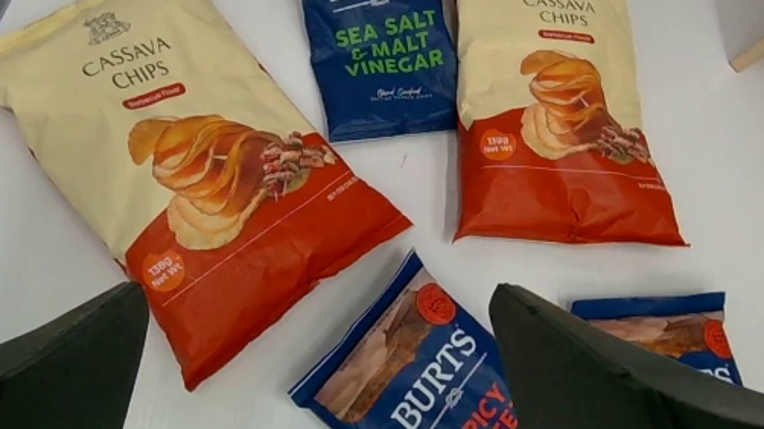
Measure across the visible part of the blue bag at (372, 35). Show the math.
Actual size ≈ 11.1 cm
Endpoints: (311, 48), (443, 21)
Size in pixels = √((443 - 311)² + (48 - 21)²) = 135 px
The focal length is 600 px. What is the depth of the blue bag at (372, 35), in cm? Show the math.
Depth = focal length · actual size / size in pixels = 600 · 11.1 / 135 = 49.3 cm
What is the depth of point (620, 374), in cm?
8.9
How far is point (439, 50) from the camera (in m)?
0.48
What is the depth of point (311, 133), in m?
0.44
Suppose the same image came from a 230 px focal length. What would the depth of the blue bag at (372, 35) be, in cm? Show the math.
Depth = focal length · actual size / size in pixels = 230 · 11.1 / 135 = 18.9 cm
